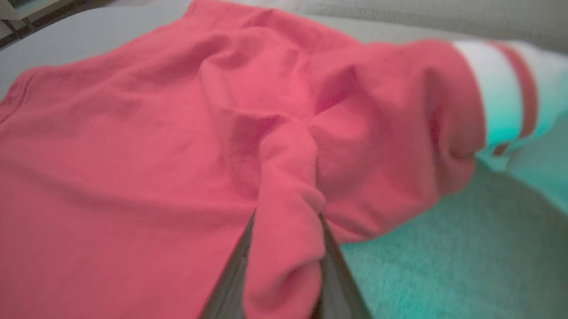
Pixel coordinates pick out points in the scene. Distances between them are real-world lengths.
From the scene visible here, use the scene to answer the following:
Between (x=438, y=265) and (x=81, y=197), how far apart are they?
0.644 feet

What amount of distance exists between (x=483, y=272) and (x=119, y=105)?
245mm

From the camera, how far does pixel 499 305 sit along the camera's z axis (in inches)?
3.25

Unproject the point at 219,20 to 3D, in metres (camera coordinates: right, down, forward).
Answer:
(-0.070, -0.170, 0.232)

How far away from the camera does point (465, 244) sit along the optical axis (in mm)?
95

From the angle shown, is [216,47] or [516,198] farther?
[216,47]

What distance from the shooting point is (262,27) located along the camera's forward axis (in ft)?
0.667

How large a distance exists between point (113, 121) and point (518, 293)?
10.01 inches

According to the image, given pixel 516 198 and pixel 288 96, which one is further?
pixel 288 96

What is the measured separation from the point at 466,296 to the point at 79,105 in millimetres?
274

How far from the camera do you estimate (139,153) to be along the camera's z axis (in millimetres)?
144

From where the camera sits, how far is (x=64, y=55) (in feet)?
0.822

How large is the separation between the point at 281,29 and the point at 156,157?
156 mm

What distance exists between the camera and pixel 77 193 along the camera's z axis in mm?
132

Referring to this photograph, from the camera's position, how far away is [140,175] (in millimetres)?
132

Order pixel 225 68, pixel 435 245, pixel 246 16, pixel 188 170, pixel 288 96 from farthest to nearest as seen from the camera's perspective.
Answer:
pixel 246 16 → pixel 225 68 → pixel 288 96 → pixel 188 170 → pixel 435 245

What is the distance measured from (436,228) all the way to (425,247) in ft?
0.037

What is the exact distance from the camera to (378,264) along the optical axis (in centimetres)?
9.5

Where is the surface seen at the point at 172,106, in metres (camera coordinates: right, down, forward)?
(-0.084, -0.053, 0.162)

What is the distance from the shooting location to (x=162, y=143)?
146 millimetres

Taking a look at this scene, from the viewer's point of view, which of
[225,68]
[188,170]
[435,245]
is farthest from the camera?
[225,68]

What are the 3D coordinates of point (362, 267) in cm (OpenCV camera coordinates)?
(3.4, 3.9, 9.5)

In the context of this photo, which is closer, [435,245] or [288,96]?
[435,245]
